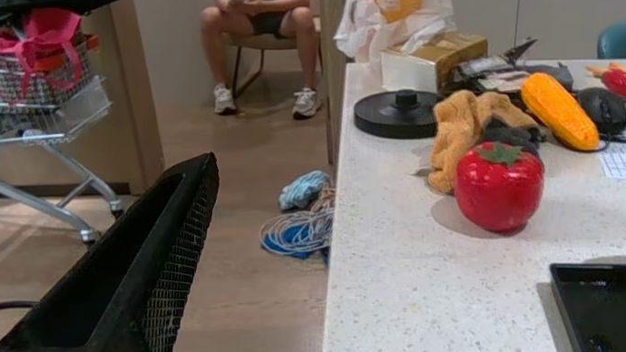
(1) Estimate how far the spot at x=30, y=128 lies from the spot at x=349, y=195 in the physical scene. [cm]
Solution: The vector from the spot at x=349, y=195 to the spot at x=30, y=128 has a length of 166.6 cm.
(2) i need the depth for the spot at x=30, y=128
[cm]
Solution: From where the picture was taken, the spot at x=30, y=128 is about 197.2 cm away.
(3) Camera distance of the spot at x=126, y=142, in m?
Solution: The spot at x=126, y=142 is at a depth of 2.426 m.
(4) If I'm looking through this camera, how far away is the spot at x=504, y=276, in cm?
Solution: Measured from the camera, the spot at x=504, y=276 is 44.6 cm away.
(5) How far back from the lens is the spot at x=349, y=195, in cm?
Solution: In camera coordinates, the spot at x=349, y=195 has a depth of 59.4 cm.
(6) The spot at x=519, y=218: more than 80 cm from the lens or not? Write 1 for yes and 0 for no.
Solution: 0
